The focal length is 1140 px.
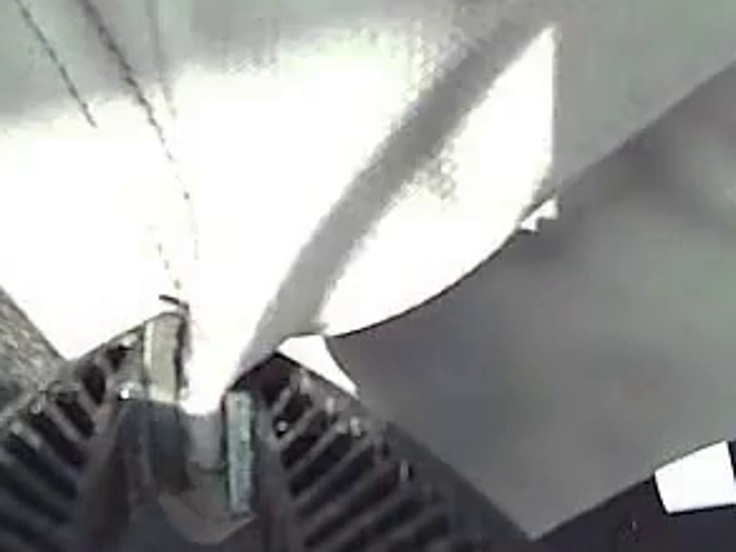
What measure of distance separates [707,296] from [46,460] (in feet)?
0.44

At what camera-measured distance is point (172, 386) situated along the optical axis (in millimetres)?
138

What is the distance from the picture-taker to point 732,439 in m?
0.23

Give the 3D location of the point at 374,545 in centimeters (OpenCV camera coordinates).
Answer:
(0.0, 2.5, 10.8)

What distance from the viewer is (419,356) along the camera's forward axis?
0.21 meters

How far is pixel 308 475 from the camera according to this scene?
120mm

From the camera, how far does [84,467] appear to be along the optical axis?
11.6 cm

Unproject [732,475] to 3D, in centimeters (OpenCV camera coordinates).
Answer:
(7.1, 3.9, 23.3)

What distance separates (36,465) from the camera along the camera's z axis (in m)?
0.11

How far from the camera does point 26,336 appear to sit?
0.19m

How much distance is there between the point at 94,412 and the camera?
12.5 centimetres

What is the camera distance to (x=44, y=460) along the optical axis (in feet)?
0.38

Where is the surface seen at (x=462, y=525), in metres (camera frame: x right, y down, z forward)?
(0.009, 0.023, 0.109)
